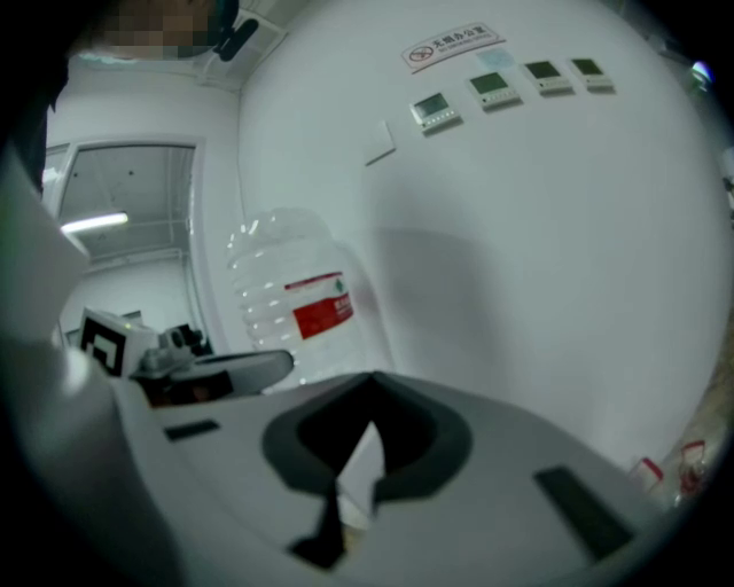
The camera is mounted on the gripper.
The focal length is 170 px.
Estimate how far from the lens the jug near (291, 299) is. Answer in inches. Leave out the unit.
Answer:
11
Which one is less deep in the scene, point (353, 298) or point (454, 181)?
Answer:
point (454, 181)
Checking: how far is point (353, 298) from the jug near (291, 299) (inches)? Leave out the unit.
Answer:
9
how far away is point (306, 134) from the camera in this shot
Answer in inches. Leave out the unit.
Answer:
18
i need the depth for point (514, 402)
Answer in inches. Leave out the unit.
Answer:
11
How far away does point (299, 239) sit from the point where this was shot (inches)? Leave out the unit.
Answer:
12
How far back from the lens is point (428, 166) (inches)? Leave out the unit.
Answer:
12
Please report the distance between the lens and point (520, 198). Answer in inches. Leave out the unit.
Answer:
9
